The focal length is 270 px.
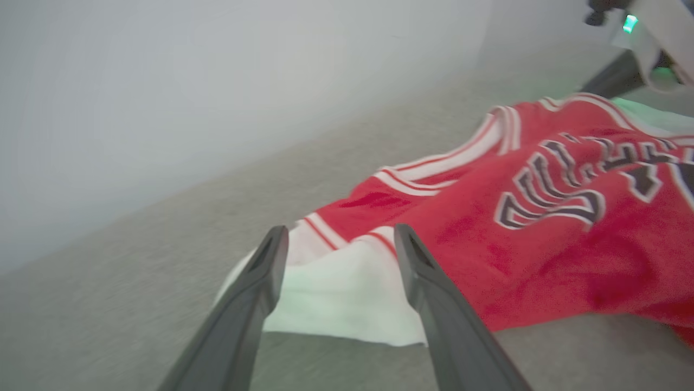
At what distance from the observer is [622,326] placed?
153 mm

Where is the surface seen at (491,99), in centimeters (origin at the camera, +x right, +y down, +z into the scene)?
(17.8, -10.8, 32.1)

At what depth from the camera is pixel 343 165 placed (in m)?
0.26

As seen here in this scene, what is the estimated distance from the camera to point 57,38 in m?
0.23

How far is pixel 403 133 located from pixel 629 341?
22.6cm

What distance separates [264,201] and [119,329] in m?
0.13

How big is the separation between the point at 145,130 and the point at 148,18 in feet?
0.41

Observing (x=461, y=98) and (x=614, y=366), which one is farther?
(x=461, y=98)

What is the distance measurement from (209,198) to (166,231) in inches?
1.69

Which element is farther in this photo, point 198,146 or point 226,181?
point 198,146

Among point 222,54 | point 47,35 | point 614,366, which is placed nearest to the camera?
point 614,366

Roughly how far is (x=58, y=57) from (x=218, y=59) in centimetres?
14.2

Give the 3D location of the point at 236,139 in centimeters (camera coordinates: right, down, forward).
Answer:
(-15.3, -7.0, 38.1)

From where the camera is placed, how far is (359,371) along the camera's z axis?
148 millimetres

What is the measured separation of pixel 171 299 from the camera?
7.21 inches

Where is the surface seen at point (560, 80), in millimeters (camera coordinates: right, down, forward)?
(289, -145, 348)

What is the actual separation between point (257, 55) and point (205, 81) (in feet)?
0.23

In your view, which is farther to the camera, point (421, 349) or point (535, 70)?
point (535, 70)

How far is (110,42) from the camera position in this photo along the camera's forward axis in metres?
0.25

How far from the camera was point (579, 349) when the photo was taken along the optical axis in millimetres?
148

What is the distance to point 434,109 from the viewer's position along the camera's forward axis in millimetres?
309

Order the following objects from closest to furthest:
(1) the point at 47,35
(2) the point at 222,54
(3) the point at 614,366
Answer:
(3) the point at 614,366 → (1) the point at 47,35 → (2) the point at 222,54

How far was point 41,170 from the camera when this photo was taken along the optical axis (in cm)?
28.2
